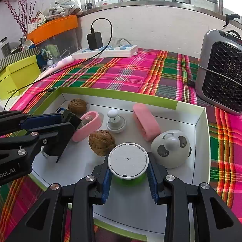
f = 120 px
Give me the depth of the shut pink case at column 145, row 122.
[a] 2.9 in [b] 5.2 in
[b] 5.2 in
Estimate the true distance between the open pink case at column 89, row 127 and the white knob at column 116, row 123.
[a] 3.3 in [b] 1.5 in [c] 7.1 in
[b] 1.5 in
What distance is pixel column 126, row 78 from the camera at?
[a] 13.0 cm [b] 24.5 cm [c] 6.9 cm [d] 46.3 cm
[b] 24.5 cm
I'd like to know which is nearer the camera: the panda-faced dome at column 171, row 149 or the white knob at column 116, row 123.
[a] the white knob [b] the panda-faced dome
[b] the panda-faced dome
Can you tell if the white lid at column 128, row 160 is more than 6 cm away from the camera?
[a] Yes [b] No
[a] Yes
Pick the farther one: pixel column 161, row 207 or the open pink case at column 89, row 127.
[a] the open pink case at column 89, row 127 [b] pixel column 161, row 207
[a] the open pink case at column 89, row 127
